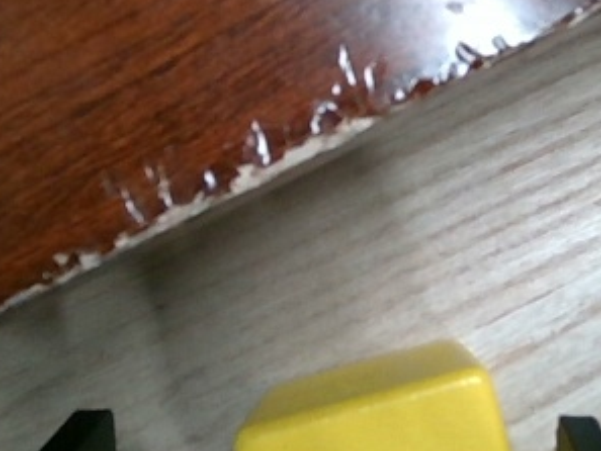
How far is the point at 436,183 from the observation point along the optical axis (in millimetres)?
195

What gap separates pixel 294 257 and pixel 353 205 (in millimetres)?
19

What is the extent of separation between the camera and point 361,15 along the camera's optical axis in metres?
0.112

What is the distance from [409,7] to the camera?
11.1 cm

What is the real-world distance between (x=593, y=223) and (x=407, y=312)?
0.171 feet

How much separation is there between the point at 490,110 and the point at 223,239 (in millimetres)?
74

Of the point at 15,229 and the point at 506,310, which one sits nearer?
the point at 15,229

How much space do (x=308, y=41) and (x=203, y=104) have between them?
0.058 ft

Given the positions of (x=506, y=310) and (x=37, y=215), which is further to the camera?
(x=506, y=310)

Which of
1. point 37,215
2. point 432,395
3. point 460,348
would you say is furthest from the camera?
point 460,348

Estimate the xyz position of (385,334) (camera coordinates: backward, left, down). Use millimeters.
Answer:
(-196, -21, 27)

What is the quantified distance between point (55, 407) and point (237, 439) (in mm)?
70

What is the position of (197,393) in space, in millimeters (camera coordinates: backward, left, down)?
(-200, 24, 40)

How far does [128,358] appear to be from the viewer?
0.201m

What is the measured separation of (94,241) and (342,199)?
0.092m

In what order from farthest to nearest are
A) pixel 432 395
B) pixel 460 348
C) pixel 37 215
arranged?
pixel 460 348
pixel 432 395
pixel 37 215

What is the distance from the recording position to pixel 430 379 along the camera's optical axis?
148 mm

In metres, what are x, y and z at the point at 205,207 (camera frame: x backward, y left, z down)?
(-0.113, 0.013, -0.003)

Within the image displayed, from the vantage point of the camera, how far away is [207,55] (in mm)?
114

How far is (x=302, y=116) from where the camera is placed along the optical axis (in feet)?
0.367

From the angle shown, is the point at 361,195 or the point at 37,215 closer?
the point at 37,215

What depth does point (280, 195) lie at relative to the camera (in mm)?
198

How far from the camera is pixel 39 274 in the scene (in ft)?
0.376
